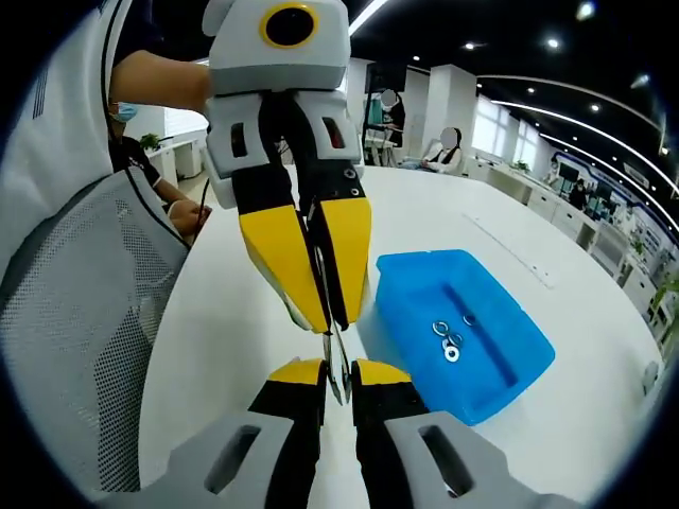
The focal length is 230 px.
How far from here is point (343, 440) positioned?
0.118 metres

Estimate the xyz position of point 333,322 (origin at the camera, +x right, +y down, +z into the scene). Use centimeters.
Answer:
(-0.3, 2.5, 8.5)

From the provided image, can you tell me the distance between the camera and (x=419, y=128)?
13.189ft

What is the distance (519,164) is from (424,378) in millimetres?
6363

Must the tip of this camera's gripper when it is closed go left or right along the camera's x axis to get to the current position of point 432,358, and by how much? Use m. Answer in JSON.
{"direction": "right", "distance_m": 0.057}

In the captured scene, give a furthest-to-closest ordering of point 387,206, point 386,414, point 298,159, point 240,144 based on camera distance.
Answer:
point 387,206 > point 298,159 > point 240,144 > point 386,414

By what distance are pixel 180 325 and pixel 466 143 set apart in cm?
499.8

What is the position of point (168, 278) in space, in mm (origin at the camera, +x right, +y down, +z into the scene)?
(-242, 26, 246)

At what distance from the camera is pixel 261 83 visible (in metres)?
0.087

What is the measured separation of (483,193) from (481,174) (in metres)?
2.568

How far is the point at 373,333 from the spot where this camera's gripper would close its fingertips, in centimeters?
8.1

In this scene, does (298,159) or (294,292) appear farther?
(298,159)

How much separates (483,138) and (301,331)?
19.545 ft

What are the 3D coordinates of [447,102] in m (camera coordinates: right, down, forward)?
(1.949, -2.901, 3.038)

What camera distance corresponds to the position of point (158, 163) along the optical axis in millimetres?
2178

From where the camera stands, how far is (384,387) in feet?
0.257

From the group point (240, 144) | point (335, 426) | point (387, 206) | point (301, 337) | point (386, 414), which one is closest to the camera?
point (386, 414)

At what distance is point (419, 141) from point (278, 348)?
5.083 meters

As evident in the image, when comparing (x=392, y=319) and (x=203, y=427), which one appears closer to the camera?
(x=203, y=427)

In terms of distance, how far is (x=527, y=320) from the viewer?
0.150 metres

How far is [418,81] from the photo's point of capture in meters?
3.451

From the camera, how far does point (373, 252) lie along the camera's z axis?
1.034ft

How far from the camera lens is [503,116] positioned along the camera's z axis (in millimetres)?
3744

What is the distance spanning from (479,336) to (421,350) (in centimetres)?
10.2

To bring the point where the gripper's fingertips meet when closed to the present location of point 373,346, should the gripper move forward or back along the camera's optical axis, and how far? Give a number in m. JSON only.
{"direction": "forward", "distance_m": 0.064}

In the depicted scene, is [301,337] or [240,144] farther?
[301,337]

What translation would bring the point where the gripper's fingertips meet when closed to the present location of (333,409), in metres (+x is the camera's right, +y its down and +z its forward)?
(-0.009, 0.048, 0.013)
